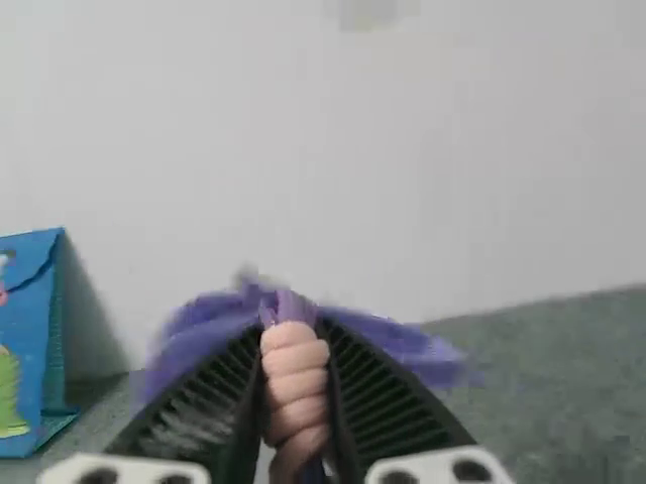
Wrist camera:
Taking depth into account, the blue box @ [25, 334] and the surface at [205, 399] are 21.6 inches apart.
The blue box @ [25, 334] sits 20.6 inches from the camera.
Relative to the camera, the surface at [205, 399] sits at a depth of 3.5 inches.
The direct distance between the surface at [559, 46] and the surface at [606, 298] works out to 10.1 inches.
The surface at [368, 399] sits 3.6 inches from the camera.
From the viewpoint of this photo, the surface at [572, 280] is 18.0 inches away.
